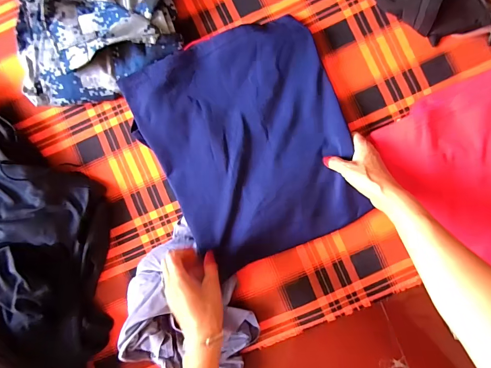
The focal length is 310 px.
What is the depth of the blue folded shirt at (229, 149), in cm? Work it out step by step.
Edge pixels: (202, 40), (294, 247)
Real span: about 36.7 cm
Span in pixels = sqrt((294 - 202)^2 + (247 - 40)^2) = 227 px
Depth = focal length * real span / span in pixels = 310 * 36.7 / 227 = 50.1 cm
